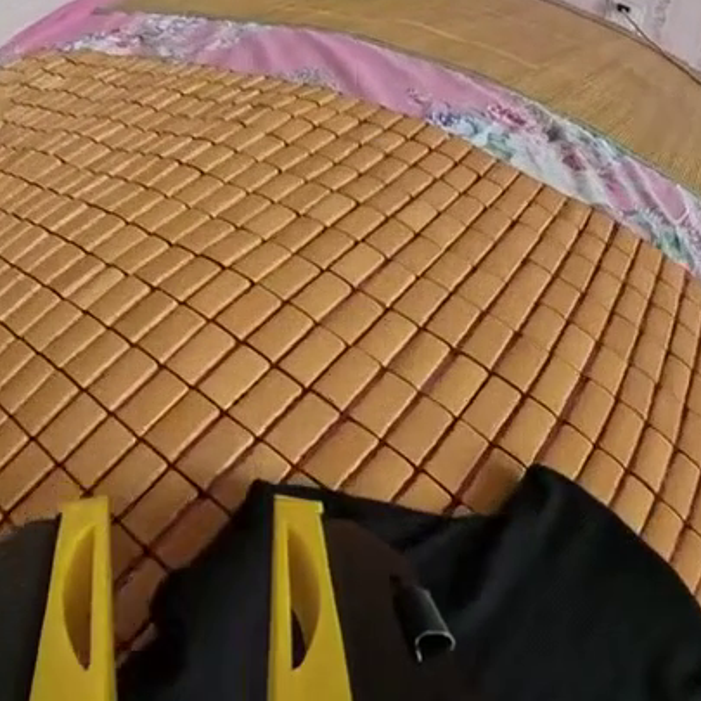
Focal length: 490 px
**What distance separates the spot at <6, 269> from the camera? Reply in plain English.**
About 0.317 metres from the camera.

**Is the spot at <28, 454> more remote from the camera than the spot at <75, 101>? Return a boolean.**
false

**State how much farther from the camera the spot at <338, 109> is than the spot at <580, 660>. Reply in plain English.**
0.296 metres behind.

**How far does the camera sit from the spot at <573, 582>? Reply in plain English.**
Looks like 0.218 metres.

**What's the distance to the spot at <258, 469> from the camera position? Reply in plain English.**
Around 0.237 metres.

**Judging from the image, how far is the spot at <580, 660> from the spot at <573, 582>? Reply in plain English.**
They're about 0.038 metres apart.

